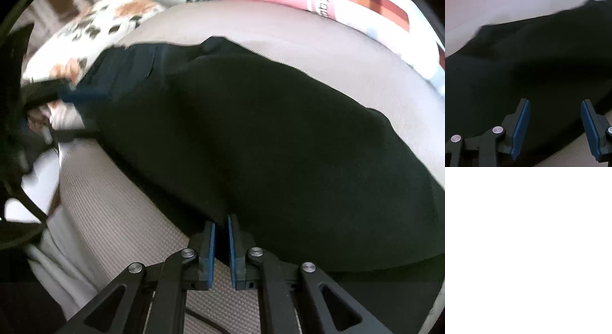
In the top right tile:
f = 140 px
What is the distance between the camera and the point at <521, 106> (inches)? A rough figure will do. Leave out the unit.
4

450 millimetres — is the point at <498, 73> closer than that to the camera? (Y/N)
Y

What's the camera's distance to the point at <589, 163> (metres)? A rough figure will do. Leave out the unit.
0.15

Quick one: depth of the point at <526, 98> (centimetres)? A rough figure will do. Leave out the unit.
19

